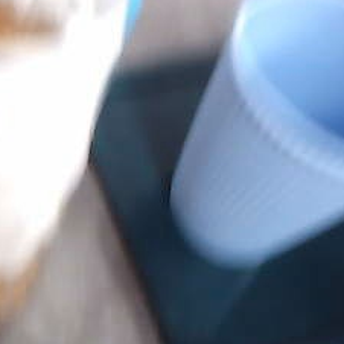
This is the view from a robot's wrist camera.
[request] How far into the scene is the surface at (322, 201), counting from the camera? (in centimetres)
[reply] Somewhere near 24.0 cm.
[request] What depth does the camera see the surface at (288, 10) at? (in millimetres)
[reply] Its depth is about 250 mm.
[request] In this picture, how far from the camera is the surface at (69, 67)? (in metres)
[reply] It's about 0.136 m away.
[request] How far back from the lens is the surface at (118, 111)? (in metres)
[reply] Around 0.325 m.
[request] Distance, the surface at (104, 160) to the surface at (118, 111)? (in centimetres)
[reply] Looks like 2.9 cm.
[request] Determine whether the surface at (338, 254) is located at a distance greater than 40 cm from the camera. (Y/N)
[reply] N
